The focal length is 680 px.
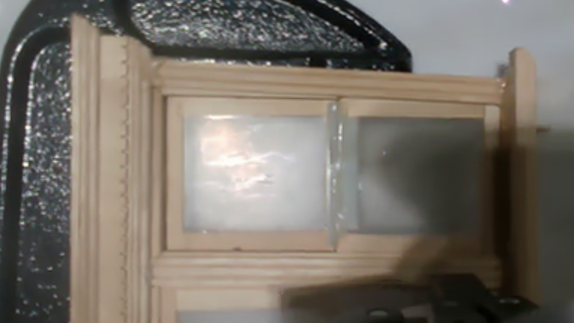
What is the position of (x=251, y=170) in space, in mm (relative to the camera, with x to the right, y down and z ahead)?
(-12, 3, 235)

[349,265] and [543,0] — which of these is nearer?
[349,265]

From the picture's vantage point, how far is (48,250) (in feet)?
0.77

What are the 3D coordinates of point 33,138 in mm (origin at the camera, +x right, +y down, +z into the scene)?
(-84, -8, 234)

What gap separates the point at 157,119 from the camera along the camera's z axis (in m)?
0.23

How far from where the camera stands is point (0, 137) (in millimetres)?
234

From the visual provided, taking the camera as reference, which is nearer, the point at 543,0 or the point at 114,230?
the point at 114,230

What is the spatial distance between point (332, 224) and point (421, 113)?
4.8 cm

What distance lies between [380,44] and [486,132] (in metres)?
0.05

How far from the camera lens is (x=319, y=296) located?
0.23 metres

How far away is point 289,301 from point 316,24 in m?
0.09

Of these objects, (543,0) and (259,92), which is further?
(543,0)

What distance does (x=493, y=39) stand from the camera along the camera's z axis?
250 millimetres

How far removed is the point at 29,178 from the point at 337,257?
4.17 inches

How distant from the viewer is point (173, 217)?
0.23m

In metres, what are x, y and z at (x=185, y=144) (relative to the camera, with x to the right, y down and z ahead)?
(-0.034, -0.006, 0.233)

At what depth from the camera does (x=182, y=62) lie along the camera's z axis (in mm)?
221

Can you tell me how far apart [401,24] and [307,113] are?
0.175 ft

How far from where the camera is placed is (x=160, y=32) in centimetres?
23.3

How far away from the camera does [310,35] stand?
0.765 feet

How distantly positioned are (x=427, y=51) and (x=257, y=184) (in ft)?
0.26
